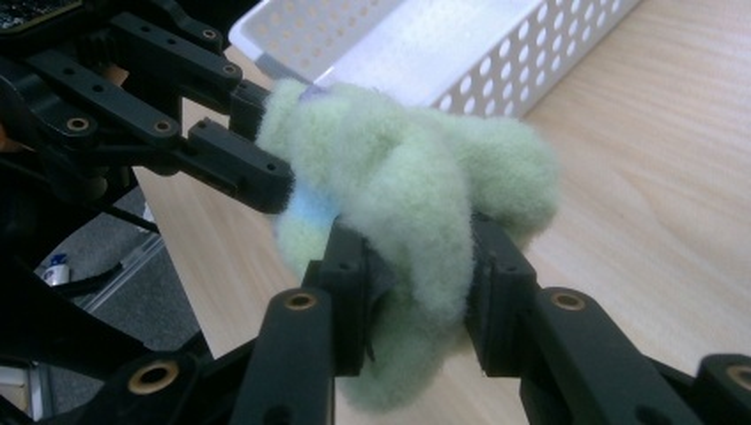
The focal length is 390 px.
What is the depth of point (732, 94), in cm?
21.5
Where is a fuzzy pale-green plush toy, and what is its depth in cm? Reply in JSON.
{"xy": [399, 167], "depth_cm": 7.7}
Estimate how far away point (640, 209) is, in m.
0.203
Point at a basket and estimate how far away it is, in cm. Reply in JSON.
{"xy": [353, 38], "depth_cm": 36.7}
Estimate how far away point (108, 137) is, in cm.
12.0
